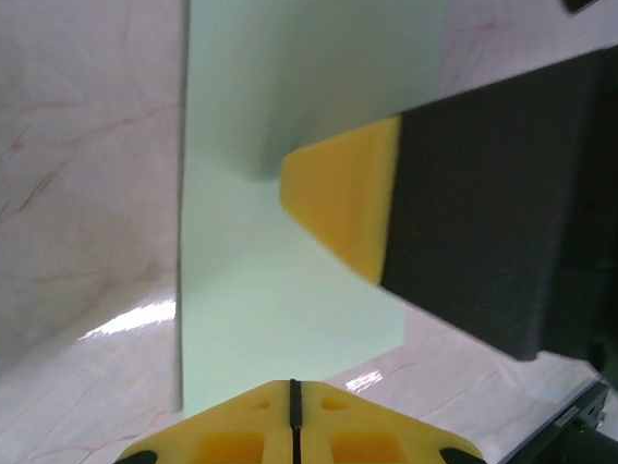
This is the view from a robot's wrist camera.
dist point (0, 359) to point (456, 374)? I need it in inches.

8.4 in

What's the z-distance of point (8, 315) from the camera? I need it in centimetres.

8.8 cm

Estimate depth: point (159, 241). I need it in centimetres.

10.7 cm

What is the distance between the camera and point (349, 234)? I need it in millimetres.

92 mm

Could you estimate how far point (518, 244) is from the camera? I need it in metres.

0.074 m

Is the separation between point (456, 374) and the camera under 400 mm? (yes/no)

yes

